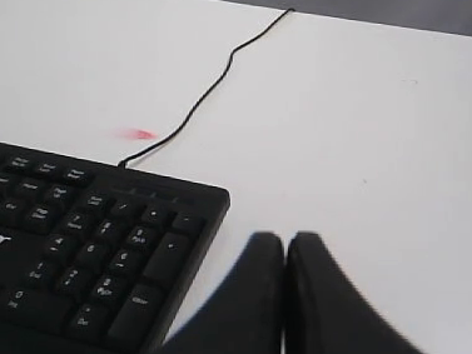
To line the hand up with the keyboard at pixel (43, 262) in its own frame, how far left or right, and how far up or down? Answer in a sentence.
You'd move 117 mm left and 95 mm down.

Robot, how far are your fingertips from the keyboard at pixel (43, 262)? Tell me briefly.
Roughly 228 mm.

